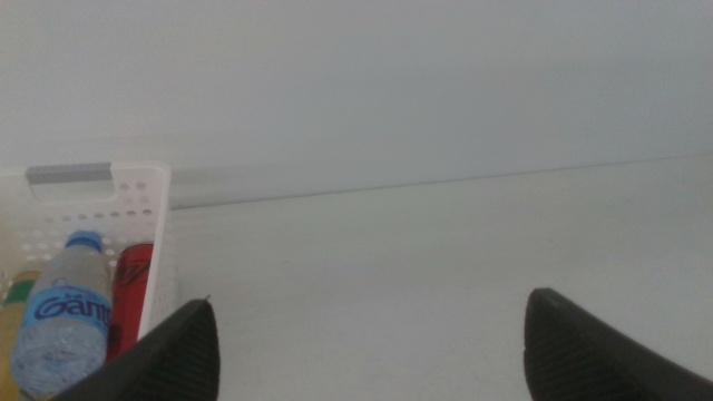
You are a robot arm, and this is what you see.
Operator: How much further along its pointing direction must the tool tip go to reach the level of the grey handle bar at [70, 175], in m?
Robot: 0.345 metres.
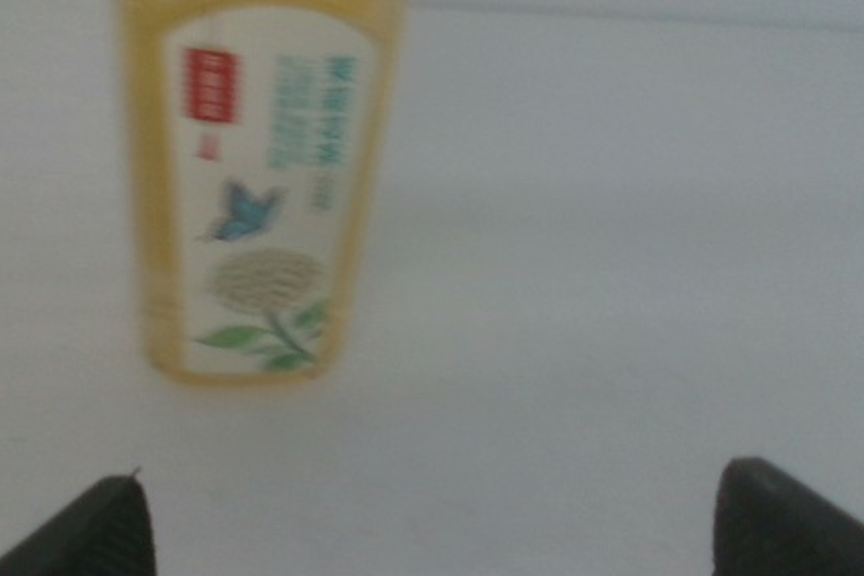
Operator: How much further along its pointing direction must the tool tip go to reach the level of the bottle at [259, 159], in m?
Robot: 0.100 metres.
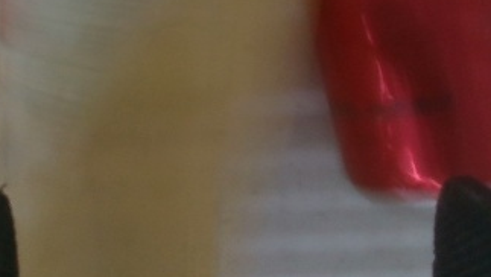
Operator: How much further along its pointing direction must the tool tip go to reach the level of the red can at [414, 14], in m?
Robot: 0.077 metres.
